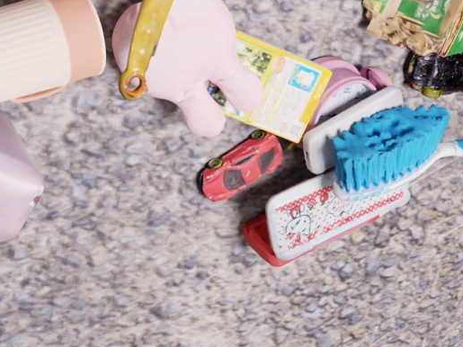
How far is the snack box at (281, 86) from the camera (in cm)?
87.5
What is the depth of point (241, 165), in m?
0.924
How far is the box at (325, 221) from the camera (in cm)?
97.9
